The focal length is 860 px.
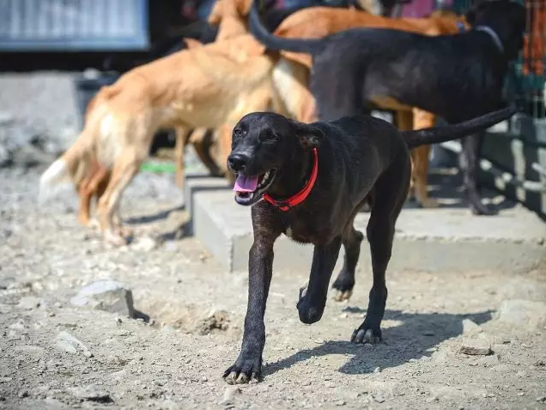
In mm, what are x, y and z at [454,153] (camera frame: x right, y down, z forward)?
(2117, -601, 10065)

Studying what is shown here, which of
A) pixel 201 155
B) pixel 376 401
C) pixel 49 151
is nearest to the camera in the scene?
pixel 376 401

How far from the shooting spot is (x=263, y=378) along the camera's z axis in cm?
411

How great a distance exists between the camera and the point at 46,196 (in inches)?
310

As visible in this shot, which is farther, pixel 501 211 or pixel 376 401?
pixel 501 211

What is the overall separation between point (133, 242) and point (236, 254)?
159 centimetres

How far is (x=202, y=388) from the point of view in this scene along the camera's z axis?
13.1ft

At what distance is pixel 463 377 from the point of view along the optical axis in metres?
4.21

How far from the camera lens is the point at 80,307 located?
5234 millimetres

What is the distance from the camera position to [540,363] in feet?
14.5

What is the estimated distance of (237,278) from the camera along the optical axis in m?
6.20

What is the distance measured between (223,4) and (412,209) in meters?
3.01

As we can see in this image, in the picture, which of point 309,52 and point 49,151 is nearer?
point 309,52

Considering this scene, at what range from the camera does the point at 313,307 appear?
4.30 m

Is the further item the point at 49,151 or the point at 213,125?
the point at 49,151

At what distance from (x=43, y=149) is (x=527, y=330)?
30.8 ft

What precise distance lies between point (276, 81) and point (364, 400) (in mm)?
4764

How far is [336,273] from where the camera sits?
20.2 feet

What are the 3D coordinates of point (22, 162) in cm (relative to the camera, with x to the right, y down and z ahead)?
(-347, -60, 1201)

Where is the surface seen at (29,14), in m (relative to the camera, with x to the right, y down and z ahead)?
(-4.38, -3.43, 15.58)

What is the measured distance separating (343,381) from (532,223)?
3.38 m

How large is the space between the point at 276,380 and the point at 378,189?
53.1 inches

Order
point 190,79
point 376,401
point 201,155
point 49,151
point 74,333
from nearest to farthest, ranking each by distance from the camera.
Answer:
point 376,401, point 74,333, point 190,79, point 201,155, point 49,151
